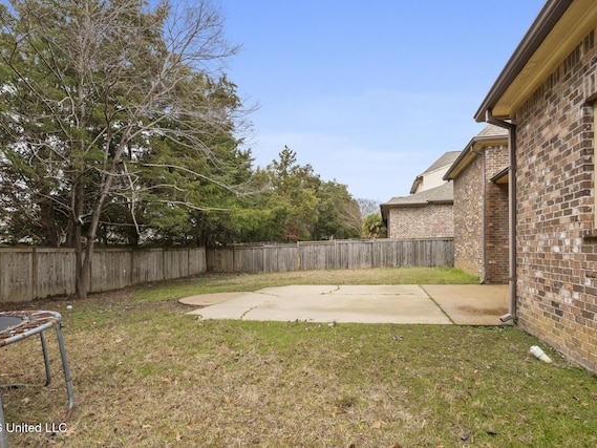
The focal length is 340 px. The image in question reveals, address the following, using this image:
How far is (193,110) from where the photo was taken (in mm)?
9438

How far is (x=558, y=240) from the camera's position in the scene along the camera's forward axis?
11.4 ft

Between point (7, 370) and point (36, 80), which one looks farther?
point (36, 80)

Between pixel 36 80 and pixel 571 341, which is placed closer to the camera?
pixel 571 341

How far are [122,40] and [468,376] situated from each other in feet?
30.9

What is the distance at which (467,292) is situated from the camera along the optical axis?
24.2 ft

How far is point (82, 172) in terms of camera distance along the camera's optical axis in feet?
26.9

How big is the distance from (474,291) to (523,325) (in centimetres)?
331

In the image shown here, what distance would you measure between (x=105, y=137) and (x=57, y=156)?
4.25ft

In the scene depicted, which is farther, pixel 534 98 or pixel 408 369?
pixel 534 98

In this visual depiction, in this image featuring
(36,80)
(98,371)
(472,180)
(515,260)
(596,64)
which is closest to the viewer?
(596,64)

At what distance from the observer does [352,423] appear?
235 cm

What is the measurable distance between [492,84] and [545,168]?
1.29 m

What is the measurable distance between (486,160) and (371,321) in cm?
599

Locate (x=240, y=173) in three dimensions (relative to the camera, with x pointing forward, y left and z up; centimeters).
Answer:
(1599, 266, 234)

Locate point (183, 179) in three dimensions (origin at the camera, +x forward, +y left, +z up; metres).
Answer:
(10.79, 3.58, 1.37)

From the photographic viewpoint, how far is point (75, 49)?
7763 millimetres

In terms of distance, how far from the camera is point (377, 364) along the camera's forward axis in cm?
335

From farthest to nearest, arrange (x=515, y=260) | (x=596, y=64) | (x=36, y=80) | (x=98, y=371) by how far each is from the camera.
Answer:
(x=36, y=80)
(x=515, y=260)
(x=98, y=371)
(x=596, y=64)

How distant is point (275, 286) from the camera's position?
9.85 m

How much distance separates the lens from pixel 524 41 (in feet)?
10.9

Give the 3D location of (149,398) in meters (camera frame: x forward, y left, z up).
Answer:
(2.89, 1.24, -1.45)

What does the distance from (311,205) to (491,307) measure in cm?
2422
